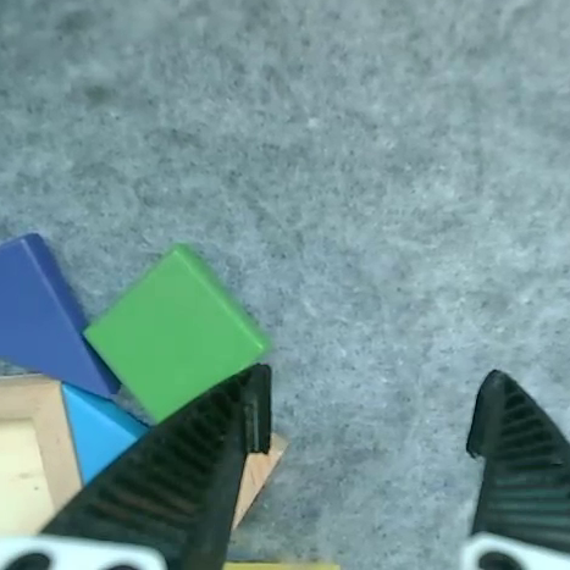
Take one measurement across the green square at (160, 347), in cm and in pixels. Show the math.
Actual span ≈ 3.5 cm
Edge pixels: (121, 380), (227, 294)
Span in pixels = √((227 - 121)² + (380 - 294)²) = 136 px
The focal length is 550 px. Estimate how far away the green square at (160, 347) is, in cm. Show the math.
Depth = focal length · actual span / span in pixels = 550 · 3.5 / 136 = 14.2 cm
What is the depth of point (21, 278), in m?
0.140
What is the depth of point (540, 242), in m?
0.138
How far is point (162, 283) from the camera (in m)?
0.138
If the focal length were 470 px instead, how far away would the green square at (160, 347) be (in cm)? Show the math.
Depth = focal length · actual span / span in pixels = 470 · 3.5 / 136 = 12.1 cm
